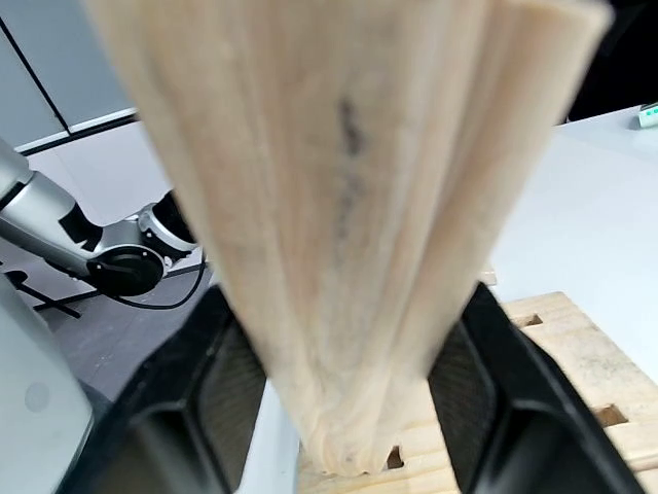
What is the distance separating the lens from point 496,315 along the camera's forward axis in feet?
0.205

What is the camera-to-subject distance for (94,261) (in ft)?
1.174

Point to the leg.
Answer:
(339,206)

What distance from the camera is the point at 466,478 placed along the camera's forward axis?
64 millimetres

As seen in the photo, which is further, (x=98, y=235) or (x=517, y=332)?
(x=98, y=235)

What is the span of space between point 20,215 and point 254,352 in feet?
1.243

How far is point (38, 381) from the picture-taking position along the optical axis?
251 mm

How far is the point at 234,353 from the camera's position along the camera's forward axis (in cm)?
6.2

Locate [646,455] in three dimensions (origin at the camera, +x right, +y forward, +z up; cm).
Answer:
(17.8, 17.0, -10.8)

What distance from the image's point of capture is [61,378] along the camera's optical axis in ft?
0.901

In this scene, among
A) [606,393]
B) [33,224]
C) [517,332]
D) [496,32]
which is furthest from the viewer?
[33,224]

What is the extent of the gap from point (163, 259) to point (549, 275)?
1.460 feet

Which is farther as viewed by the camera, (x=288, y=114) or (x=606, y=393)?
(x=606, y=393)

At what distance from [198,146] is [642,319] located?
36.9 cm

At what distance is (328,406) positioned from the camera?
0.087 metres

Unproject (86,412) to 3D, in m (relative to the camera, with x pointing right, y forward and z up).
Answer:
(-0.229, 0.291, -0.139)

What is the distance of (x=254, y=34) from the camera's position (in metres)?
0.038
